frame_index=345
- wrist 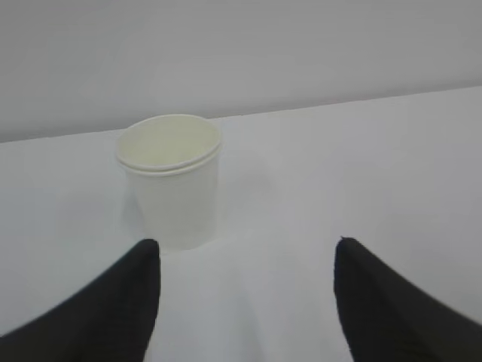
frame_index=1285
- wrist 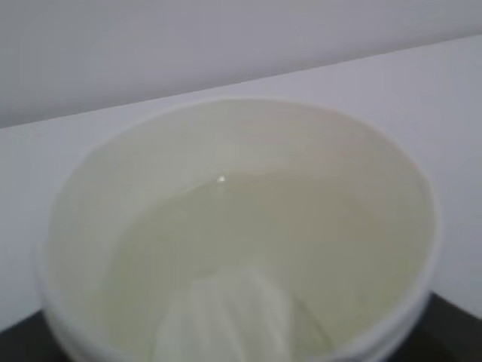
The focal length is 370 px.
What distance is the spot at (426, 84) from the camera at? 30.2 cm
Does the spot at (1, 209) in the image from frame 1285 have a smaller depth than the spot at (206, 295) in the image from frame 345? yes
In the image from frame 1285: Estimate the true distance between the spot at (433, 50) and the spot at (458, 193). 23.5 cm
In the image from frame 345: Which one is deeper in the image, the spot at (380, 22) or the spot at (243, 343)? the spot at (380, 22)
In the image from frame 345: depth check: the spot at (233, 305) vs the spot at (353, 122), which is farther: the spot at (353, 122)
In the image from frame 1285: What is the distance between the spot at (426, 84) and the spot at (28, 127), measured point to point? 30.6 cm
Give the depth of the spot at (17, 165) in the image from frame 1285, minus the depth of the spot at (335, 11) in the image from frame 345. -20.2 cm
